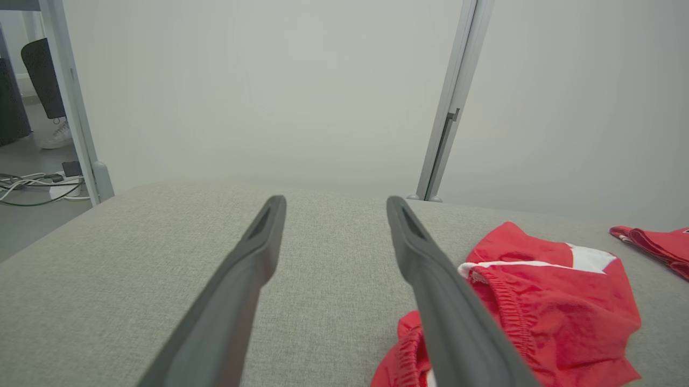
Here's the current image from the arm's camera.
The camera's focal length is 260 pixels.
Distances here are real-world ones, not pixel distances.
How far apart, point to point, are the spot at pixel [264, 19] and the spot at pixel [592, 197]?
Roughly 106.2 cm.
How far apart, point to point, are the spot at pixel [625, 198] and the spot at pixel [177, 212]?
Roughly 117.7 cm.
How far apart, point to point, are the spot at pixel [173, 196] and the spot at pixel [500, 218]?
Roughly 55.8 cm.
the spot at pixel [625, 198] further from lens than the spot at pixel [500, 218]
yep
